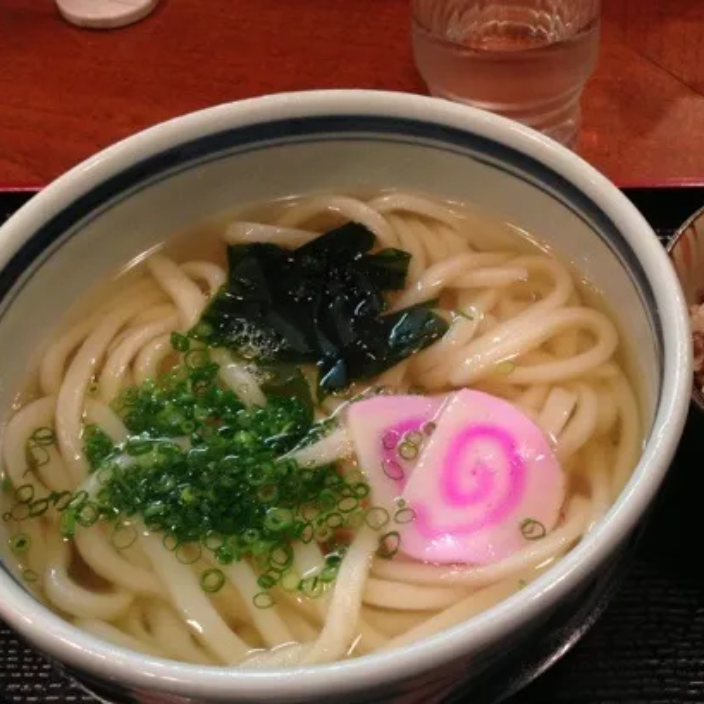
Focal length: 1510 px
The difference in camera distance, point x=338, y=50 minus point x=350, y=314, is 16.0cm.
The difference in camera distance, point x=21, y=43 minus the wakame seaweed at x=319, y=307, is 15.9cm.
From where the picture was taken, point x=436, y=67 is about 52.7cm away.
